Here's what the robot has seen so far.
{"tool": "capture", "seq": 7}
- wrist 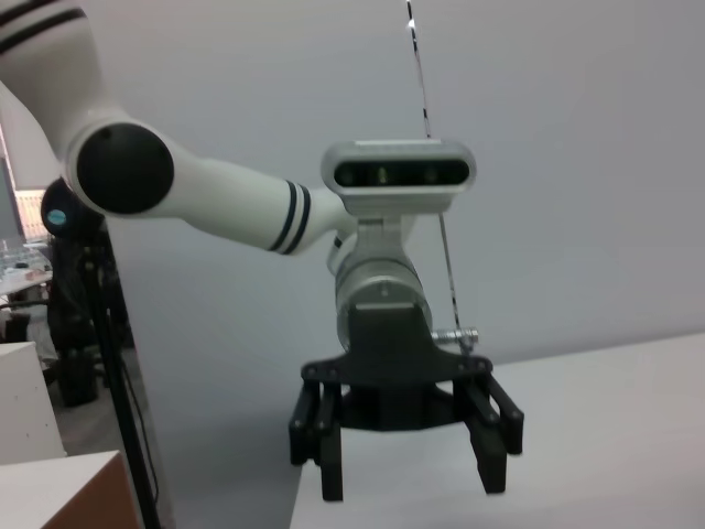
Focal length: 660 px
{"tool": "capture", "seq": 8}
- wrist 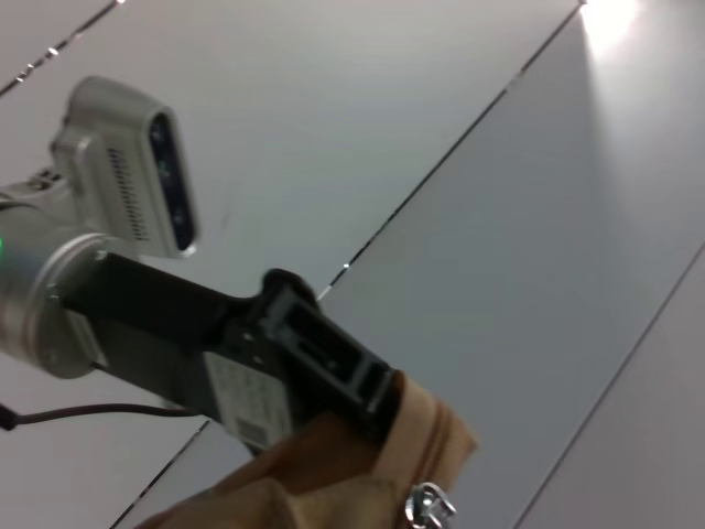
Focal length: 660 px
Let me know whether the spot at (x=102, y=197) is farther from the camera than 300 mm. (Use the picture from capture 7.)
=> yes
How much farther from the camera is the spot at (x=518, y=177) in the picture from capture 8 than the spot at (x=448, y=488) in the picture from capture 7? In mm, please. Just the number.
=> 164
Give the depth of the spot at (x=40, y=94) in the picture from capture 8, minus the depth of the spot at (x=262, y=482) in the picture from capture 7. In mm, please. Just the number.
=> -246
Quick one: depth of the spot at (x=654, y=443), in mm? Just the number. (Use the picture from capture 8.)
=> 605
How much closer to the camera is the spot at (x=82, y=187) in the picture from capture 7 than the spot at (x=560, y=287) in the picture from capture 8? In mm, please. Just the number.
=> 244
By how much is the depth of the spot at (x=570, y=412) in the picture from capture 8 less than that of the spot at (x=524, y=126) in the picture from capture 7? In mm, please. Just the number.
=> 240
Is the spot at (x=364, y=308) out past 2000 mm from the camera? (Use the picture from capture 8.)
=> no
